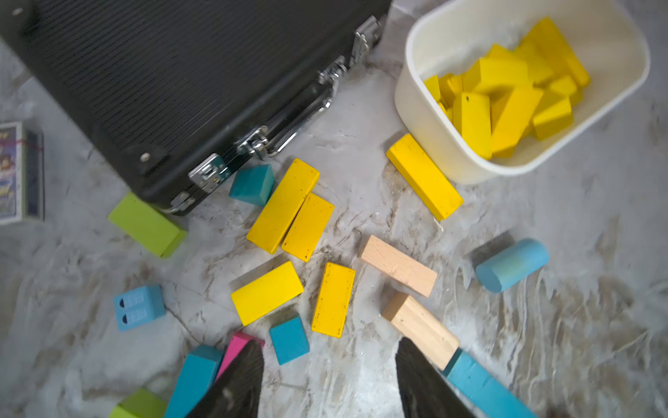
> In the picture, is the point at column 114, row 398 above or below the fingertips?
Below.
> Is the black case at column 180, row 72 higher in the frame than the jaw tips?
Yes.
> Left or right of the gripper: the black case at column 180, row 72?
Left.
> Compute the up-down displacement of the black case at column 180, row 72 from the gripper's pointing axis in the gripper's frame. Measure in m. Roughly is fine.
0.10 m up.
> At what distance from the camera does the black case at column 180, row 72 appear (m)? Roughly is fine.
Approximately 0.19 m.
